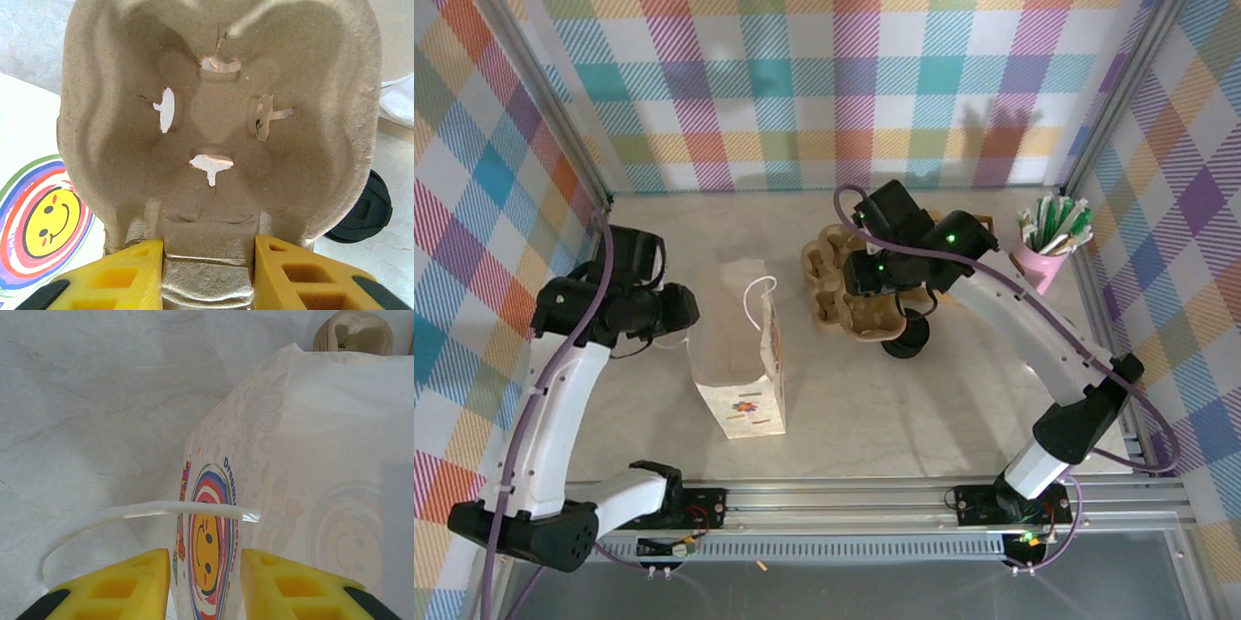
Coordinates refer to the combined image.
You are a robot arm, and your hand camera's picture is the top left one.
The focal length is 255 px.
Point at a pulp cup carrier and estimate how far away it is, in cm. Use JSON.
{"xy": [213, 110], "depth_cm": 12.1}
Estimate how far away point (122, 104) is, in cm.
9.0
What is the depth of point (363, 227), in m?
0.266
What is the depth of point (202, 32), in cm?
10.2
